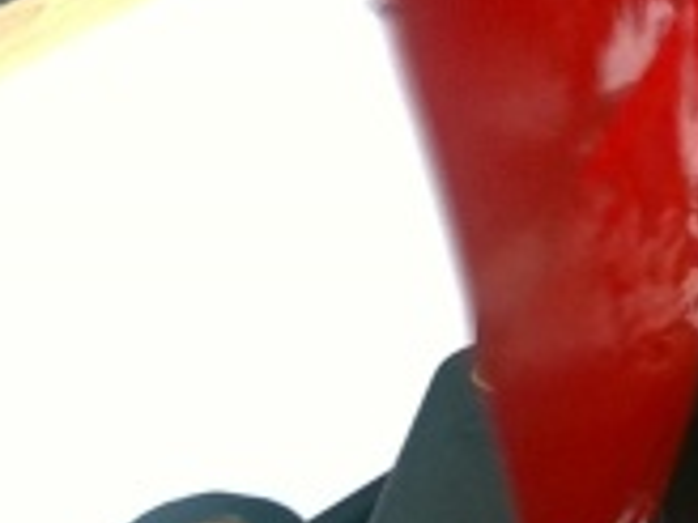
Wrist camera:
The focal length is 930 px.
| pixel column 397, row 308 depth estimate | 0.30 meters |
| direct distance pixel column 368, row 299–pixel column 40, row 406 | 0.10 meters |
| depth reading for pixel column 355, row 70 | 0.41 meters |
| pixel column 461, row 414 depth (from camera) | 0.07 meters |
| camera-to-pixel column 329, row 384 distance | 0.29 meters |
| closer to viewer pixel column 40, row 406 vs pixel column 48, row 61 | Pixel column 40, row 406 |
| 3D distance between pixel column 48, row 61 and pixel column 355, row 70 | 0.14 meters |
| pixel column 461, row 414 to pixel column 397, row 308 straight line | 0.23 meters |
